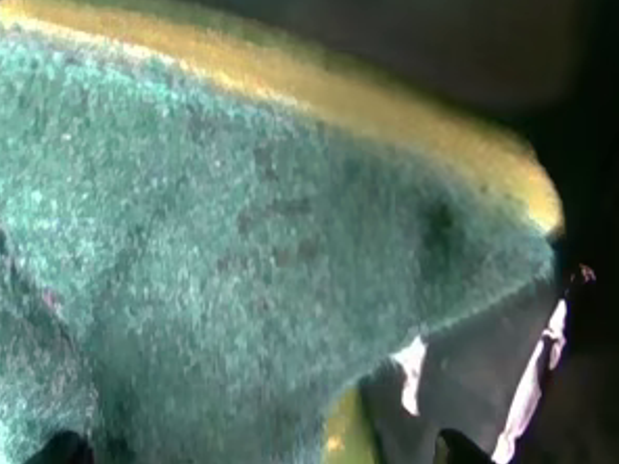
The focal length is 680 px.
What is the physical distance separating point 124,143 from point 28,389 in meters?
0.041

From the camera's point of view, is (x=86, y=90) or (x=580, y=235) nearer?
(x=86, y=90)

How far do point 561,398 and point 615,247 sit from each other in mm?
29

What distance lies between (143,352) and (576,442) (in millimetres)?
73

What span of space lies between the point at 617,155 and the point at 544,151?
0.45 inches

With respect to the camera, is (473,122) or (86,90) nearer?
(86,90)

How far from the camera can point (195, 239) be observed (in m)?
0.088

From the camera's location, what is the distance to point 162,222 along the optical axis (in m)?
0.087

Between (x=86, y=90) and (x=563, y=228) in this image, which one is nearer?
(x=86, y=90)

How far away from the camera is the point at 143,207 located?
8.6 cm

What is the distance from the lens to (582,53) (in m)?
0.097

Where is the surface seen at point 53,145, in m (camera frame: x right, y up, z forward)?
(-0.032, 0.011, 0.083)

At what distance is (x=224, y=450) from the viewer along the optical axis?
0.336ft

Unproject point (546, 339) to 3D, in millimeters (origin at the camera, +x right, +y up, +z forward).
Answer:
(40, -18, 119)

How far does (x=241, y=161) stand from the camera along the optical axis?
0.271ft

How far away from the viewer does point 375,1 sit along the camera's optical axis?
0.090 metres

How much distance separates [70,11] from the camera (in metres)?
0.080

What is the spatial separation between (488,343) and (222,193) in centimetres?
6.0

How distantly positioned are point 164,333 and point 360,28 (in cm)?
4.9

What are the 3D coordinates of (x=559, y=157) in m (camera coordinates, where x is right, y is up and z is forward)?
(0.037, 0.011, 0.104)

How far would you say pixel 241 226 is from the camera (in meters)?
0.087
